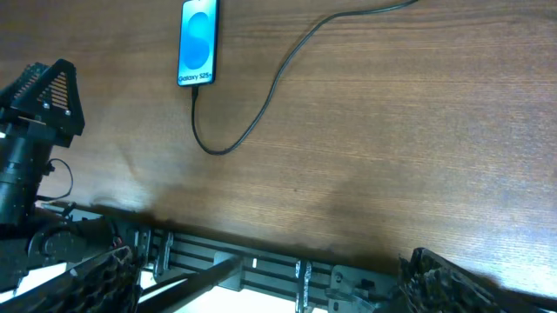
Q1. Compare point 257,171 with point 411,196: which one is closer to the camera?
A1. point 411,196

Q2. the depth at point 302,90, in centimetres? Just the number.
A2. 42.5

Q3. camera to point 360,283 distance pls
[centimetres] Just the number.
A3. 34.5

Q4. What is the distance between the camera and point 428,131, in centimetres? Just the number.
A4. 36.1

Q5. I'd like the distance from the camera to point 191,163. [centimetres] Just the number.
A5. 48.3

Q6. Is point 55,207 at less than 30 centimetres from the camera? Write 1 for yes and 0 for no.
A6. 0

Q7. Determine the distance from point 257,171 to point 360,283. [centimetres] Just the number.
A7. 21.0

